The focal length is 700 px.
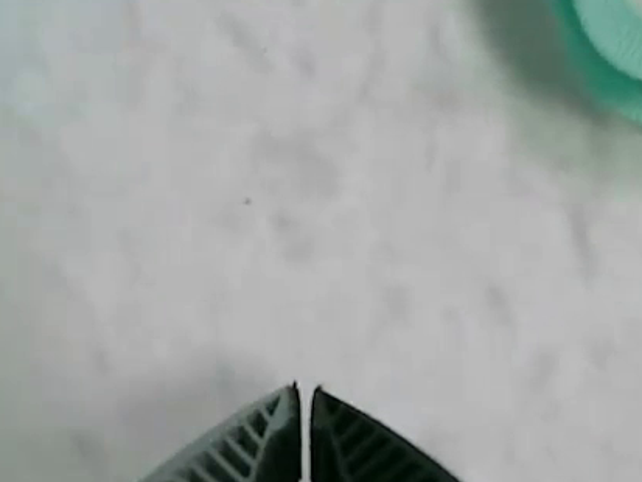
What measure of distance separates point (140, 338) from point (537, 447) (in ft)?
0.342

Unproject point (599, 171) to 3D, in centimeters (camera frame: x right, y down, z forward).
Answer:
(7.3, -1.8, 18.3)

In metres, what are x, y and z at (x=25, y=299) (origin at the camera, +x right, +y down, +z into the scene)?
(-0.077, 0.015, 0.187)

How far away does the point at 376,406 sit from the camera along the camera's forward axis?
17.5 centimetres

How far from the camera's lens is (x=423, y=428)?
6.83 inches

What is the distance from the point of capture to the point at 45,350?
0.183 m

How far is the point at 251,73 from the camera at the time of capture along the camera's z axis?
19.5cm

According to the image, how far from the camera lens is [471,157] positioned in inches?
7.35

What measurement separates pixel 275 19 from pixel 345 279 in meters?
0.075

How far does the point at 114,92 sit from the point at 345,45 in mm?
65

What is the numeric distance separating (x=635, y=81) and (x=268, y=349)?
0.115 meters

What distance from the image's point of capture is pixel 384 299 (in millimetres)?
181

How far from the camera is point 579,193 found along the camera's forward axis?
18.2 cm

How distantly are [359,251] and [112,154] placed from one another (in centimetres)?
7.2

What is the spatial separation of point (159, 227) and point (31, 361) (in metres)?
0.047

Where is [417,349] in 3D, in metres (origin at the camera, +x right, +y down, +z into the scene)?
(0.025, 0.028, 0.178)

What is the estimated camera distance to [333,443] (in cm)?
11.4

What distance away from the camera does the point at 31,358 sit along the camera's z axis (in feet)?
0.600
